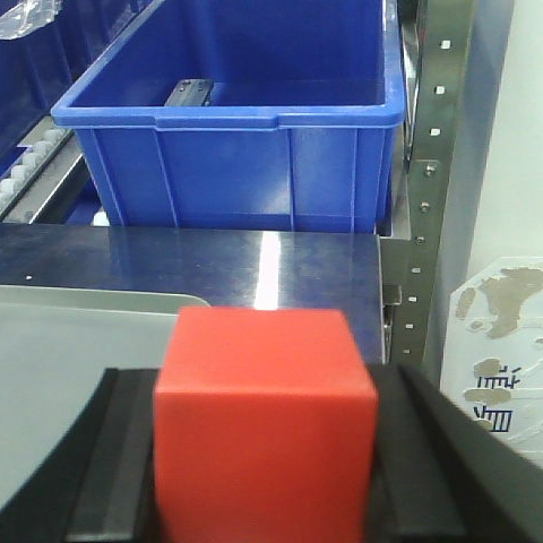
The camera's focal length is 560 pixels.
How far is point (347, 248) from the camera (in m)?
0.57
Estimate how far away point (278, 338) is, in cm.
9.8
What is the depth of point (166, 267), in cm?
56.5
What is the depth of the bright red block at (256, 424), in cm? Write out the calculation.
Real size ≈ 3.3 cm
Endpoints: (154, 424), (376, 424)
Apparent size = 376 - 154 = 222 px
Depth = focal length * real size / apparent size = 560 * 3.3 / 222 = 8.3 cm
